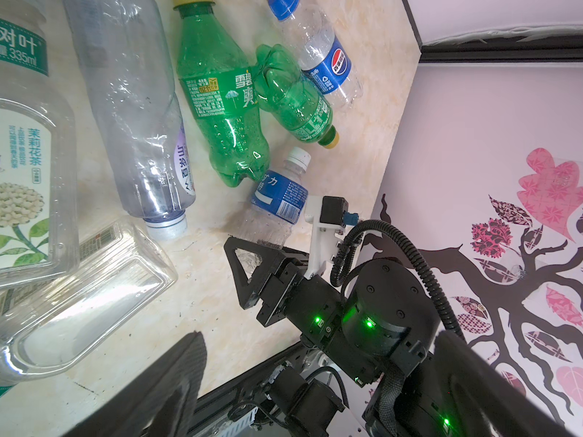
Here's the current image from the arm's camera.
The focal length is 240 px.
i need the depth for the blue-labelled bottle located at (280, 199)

The depth is 30.3 centimeters.

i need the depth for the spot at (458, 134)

The depth is 57.1 centimeters.

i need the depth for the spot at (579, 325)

The depth is 42.8 centimeters.

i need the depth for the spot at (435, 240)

The depth is 60.2 centimeters.

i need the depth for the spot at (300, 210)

The depth is 31.9 centimeters.

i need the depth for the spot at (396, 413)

The depth is 20.2 centimeters.

